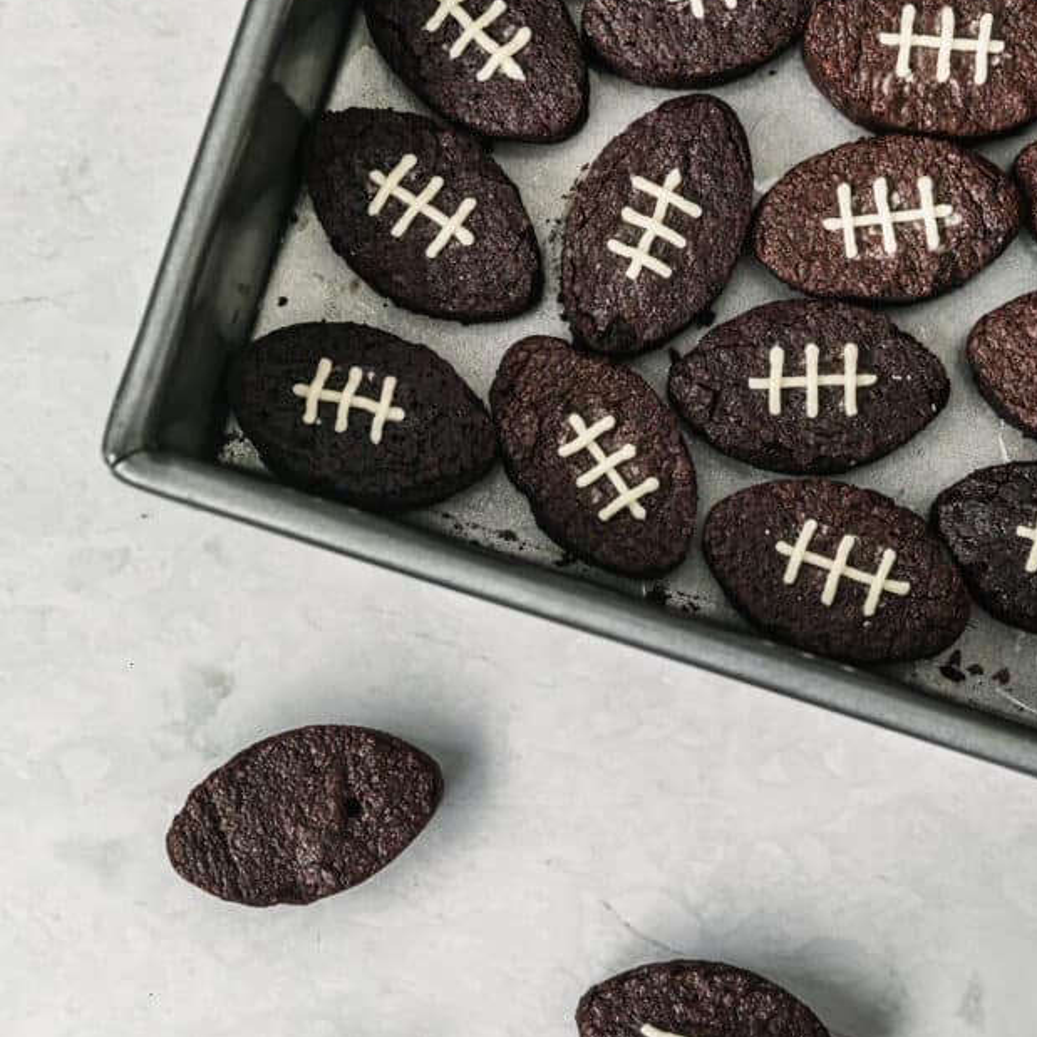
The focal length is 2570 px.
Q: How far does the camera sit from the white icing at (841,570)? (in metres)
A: 0.619
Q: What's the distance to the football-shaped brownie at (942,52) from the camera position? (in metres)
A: 0.633
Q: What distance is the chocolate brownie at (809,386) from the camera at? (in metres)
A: 0.624
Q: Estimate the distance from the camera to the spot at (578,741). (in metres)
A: 0.631
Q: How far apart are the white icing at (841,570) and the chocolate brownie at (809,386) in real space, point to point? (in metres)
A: 0.046
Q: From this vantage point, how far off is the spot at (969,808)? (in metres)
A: 0.630
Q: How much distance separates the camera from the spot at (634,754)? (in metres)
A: 0.630
